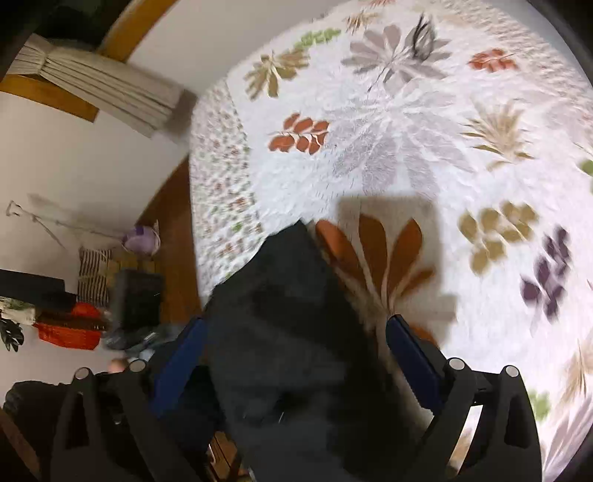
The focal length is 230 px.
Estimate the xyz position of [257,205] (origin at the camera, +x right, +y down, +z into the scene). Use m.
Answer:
(-0.048, -0.057, 0.275)

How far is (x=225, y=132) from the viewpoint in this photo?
0.339m

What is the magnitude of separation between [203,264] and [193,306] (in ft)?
3.242

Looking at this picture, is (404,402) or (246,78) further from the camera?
(246,78)

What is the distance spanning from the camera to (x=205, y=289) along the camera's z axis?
31.5cm

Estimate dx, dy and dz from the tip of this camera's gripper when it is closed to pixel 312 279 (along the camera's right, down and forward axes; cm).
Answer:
(1.4, -1.0, 8.3)

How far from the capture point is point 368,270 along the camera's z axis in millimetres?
197

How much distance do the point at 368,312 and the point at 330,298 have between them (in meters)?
0.037

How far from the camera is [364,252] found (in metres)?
0.201

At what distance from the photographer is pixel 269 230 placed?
26.0 centimetres

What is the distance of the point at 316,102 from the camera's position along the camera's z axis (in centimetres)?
25.1

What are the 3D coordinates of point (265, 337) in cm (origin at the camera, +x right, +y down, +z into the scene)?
(-3.0, 8.6, 21.3)

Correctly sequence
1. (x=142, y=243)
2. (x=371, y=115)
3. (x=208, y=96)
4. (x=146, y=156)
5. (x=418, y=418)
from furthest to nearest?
1. (x=142, y=243)
2. (x=146, y=156)
3. (x=208, y=96)
4. (x=371, y=115)
5. (x=418, y=418)

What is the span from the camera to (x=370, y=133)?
0.213 metres

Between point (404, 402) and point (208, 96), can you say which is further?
point (208, 96)

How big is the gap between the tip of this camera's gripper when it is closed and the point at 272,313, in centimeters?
9.6

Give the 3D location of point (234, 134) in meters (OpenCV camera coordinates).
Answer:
(-0.099, -0.190, 0.323)

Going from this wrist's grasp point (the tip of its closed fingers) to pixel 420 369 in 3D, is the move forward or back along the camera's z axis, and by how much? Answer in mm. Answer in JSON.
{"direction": "back", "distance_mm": 57}

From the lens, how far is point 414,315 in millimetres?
169

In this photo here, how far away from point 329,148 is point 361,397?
0.255 meters

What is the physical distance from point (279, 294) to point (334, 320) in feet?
0.203

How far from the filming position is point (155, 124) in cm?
75.8

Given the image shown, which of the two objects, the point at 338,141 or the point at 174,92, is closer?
the point at 338,141

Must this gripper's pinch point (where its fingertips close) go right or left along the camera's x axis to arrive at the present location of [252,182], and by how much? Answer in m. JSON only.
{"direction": "left", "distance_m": 0.058}

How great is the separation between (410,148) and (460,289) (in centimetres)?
14.3

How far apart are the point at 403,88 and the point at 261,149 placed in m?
0.205

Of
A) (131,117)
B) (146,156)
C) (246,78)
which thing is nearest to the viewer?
(246,78)
